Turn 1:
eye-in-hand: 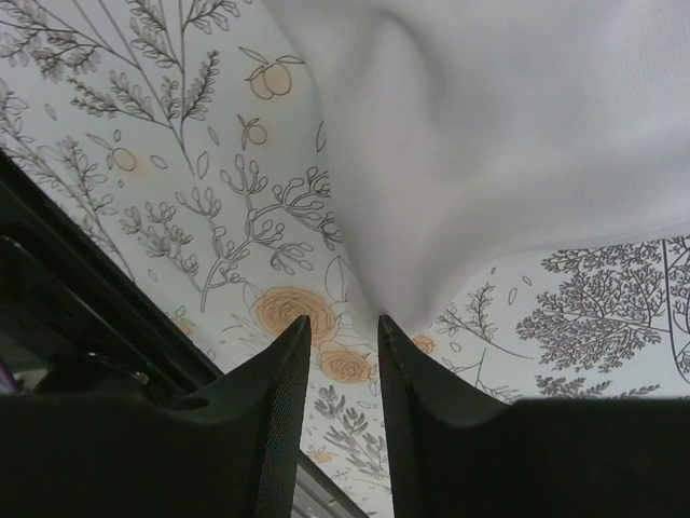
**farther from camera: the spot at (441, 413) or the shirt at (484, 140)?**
The shirt at (484, 140).

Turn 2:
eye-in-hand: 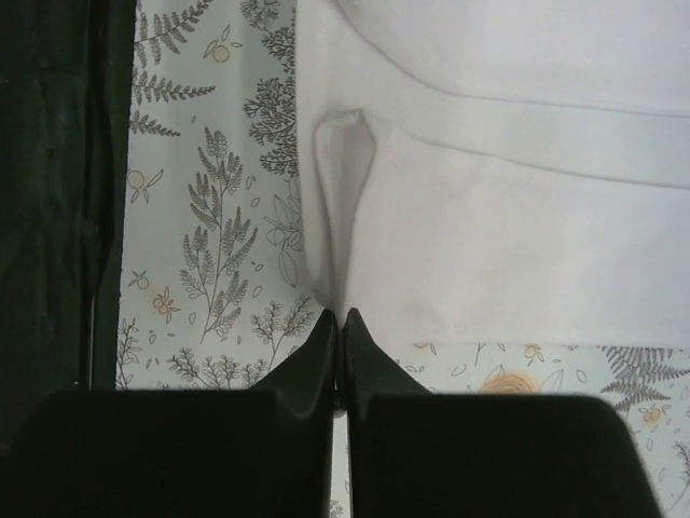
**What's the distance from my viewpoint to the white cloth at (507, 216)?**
24.7 cm.

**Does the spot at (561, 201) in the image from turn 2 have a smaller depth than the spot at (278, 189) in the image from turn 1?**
No.

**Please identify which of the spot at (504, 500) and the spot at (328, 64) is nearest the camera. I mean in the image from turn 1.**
The spot at (504, 500).

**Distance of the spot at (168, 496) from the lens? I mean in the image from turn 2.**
2.9 cm.

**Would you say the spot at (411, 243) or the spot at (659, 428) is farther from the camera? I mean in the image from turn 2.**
The spot at (659, 428).

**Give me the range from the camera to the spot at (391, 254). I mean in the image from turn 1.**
16.3 cm.

